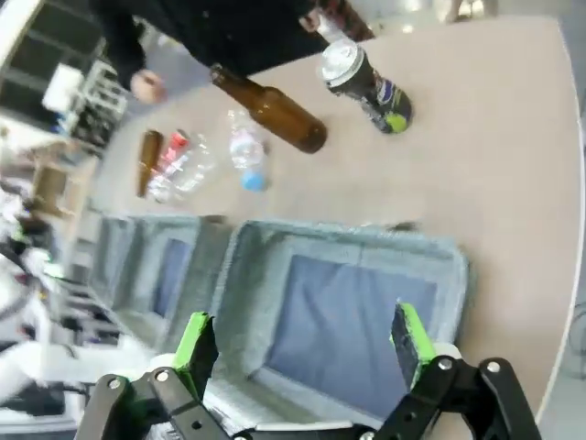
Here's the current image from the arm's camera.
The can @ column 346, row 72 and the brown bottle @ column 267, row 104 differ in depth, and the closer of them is the can.
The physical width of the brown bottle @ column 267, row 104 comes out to 5cm.
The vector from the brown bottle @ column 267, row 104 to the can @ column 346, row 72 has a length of 12cm.
